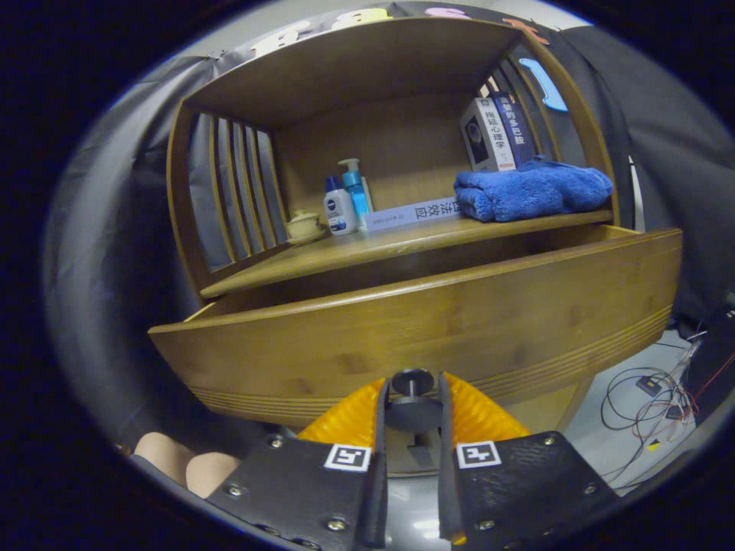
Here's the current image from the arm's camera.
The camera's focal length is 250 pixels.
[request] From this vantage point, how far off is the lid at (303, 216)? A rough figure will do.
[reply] 52 centimeters
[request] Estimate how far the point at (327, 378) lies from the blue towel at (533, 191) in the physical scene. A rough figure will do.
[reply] 26 centimeters
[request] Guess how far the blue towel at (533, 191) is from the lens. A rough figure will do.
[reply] 19 centimeters
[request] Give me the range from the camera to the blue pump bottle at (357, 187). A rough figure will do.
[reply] 50 centimeters
